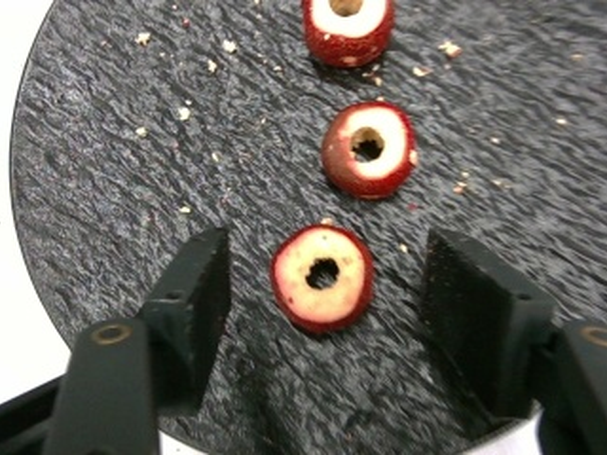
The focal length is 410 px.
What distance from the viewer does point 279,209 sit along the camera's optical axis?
14.0 centimetres

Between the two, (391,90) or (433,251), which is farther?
(391,90)

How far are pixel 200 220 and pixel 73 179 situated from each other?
4.7 centimetres

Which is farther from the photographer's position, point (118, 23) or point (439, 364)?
point (118, 23)

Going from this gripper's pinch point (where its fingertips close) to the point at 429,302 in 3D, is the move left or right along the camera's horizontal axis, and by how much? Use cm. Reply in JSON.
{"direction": "right", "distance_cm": 2.6}

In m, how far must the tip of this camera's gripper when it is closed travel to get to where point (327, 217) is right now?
0.027

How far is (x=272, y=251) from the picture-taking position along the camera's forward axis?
0.138m

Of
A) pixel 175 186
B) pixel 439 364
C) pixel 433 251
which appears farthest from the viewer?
pixel 175 186

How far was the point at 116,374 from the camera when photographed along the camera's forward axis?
56 mm

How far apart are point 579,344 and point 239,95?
12.4 cm

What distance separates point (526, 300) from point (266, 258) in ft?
0.278

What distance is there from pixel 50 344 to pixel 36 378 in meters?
0.014

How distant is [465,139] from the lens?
134mm

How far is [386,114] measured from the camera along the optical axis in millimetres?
122

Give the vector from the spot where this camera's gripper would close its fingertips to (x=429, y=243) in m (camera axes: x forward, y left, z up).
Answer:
(-0.009, -0.026, 0.002)

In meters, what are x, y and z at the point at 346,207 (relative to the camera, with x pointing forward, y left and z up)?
(0.138, -0.014, 0.007)

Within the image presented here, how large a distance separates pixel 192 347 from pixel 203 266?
1.7cm

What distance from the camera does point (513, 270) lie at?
0.260ft

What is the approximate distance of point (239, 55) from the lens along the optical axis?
0.148m

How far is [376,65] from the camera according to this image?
14.2 centimetres

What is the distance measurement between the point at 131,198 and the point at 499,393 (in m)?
0.125

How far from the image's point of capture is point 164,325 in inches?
2.74

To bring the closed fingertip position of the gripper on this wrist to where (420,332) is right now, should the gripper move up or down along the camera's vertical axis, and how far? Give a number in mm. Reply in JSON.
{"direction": "down", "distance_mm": 25}

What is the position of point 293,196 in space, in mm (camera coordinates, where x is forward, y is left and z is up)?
(140, 4, 11)

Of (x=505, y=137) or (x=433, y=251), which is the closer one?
(x=433, y=251)

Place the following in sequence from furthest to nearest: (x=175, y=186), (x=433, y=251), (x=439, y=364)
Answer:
1. (x=175, y=186)
2. (x=439, y=364)
3. (x=433, y=251)

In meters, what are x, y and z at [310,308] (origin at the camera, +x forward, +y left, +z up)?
(0.115, -0.002, -0.022)
